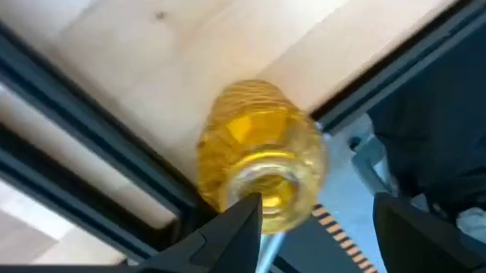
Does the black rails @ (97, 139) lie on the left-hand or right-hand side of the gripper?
left

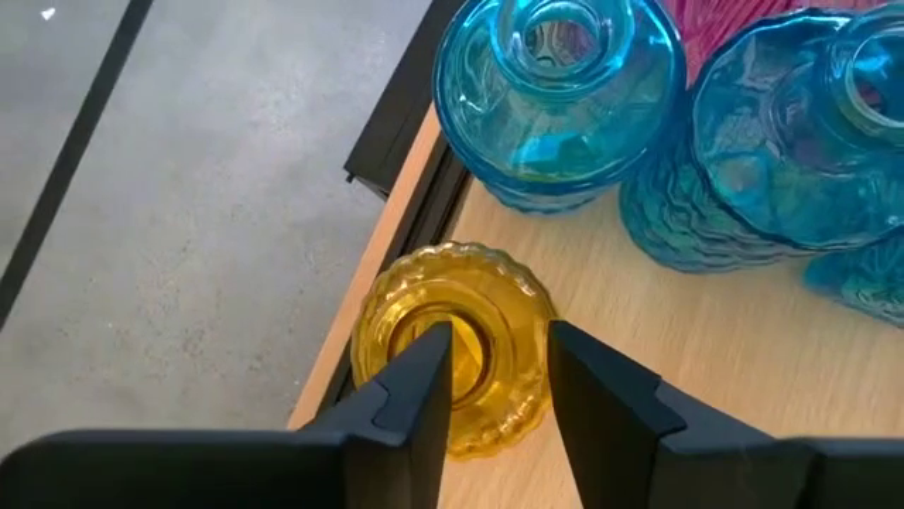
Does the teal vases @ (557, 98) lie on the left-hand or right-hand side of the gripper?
right

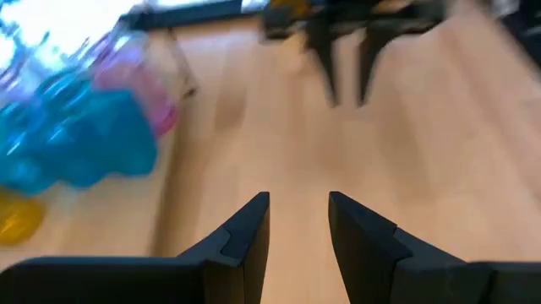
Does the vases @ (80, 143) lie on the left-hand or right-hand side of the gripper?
left

